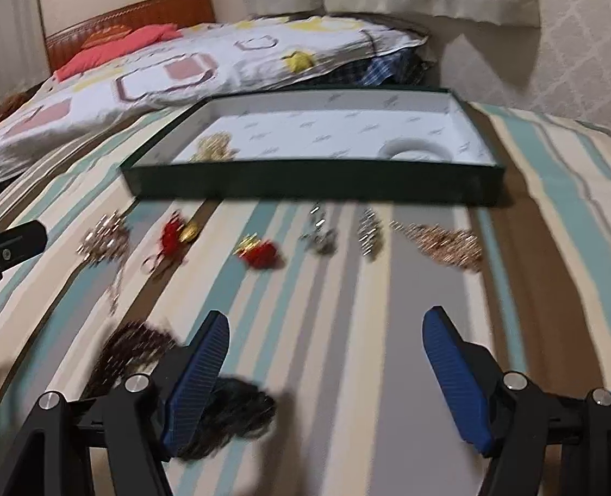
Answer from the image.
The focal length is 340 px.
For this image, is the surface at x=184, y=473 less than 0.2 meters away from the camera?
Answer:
yes
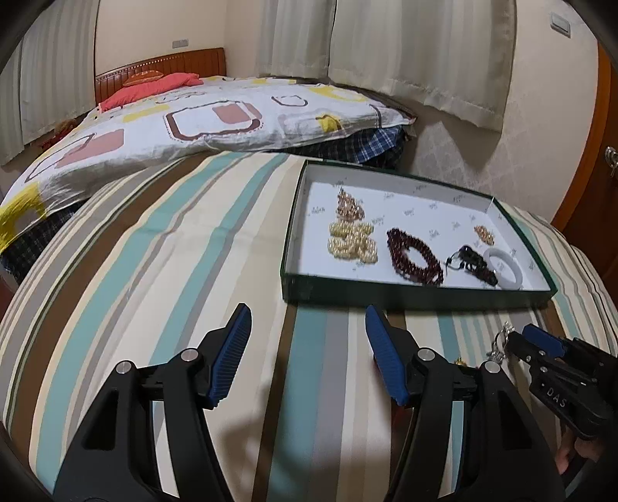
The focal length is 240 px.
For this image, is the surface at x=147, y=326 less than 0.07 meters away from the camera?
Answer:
no
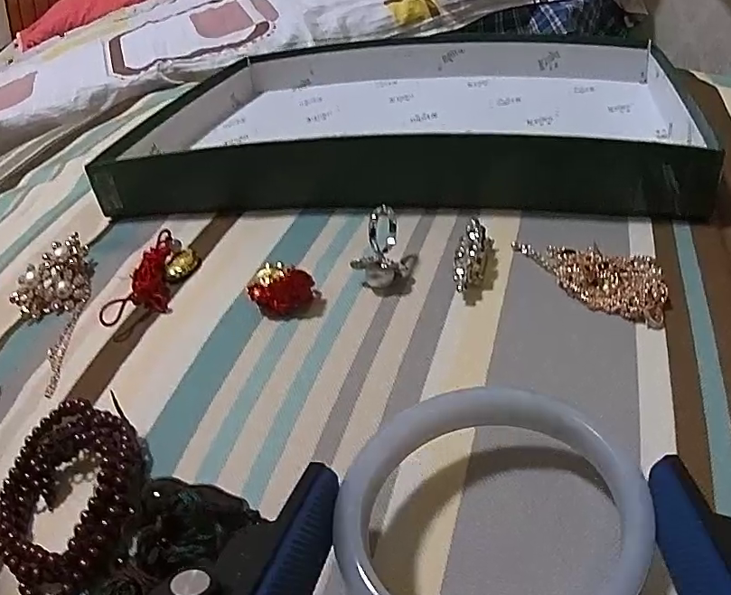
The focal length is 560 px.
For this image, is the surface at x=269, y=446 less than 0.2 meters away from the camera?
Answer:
yes
